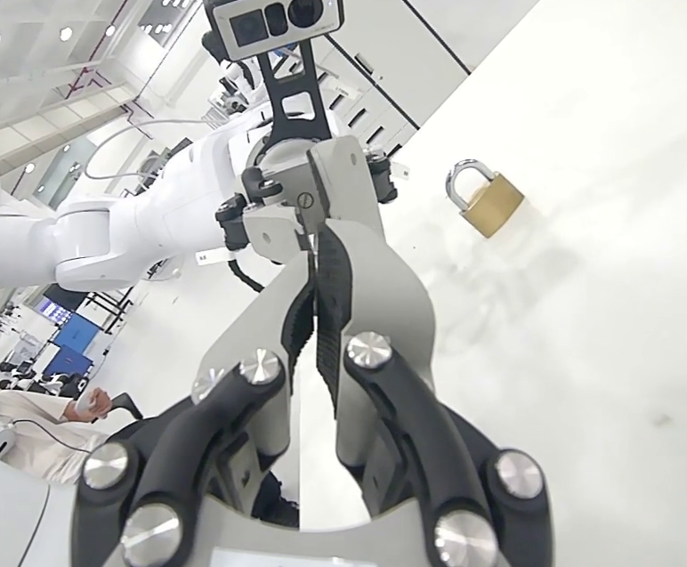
The depth of point (45,117) is 5.10 m.
The scene depth at point (395,40) is 2.37 m.
In this image, the depth of point (488,136) is roughly 0.45 m.
